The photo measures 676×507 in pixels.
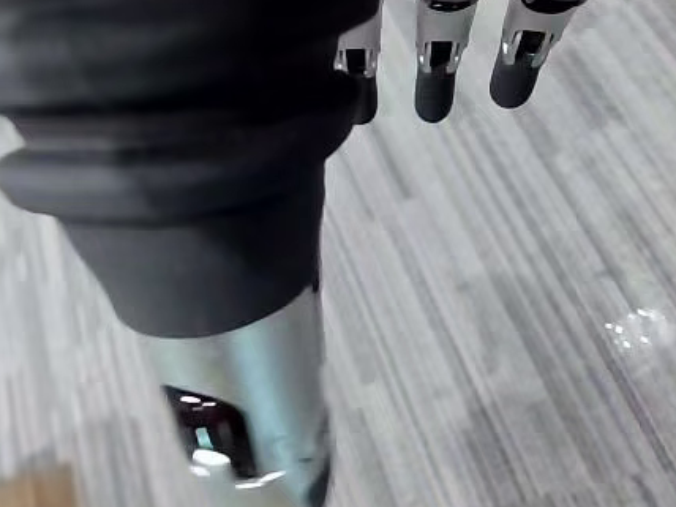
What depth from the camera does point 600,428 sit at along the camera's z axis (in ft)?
1.78

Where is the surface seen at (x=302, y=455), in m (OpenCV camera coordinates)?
(-0.005, 0.030, 0.075)

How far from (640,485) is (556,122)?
426mm

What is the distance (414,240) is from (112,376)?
2.669 feet

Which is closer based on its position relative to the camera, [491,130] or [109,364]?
[491,130]

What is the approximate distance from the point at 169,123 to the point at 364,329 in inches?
27.18

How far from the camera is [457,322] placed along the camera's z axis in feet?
2.10

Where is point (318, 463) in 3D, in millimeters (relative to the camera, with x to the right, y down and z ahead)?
(-3, 33, 79)

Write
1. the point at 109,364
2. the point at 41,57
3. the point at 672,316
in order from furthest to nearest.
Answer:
the point at 109,364 > the point at 672,316 > the point at 41,57

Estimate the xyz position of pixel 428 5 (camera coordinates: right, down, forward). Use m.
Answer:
(0.025, -0.069, 0.128)

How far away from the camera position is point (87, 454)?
118.0 centimetres

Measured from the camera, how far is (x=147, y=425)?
1.03m

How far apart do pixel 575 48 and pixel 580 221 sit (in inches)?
9.02

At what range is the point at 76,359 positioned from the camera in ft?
4.07

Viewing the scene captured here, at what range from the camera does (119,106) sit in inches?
1.84

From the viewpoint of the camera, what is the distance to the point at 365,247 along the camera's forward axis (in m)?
0.74

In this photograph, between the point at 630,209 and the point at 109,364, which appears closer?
the point at 630,209

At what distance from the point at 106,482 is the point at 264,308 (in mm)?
1268

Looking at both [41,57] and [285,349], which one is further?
[285,349]

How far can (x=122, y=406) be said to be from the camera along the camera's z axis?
1.10 metres

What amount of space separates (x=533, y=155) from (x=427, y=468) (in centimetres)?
43.2

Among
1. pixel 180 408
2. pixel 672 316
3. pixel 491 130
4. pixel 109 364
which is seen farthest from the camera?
pixel 109 364

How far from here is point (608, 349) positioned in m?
0.54
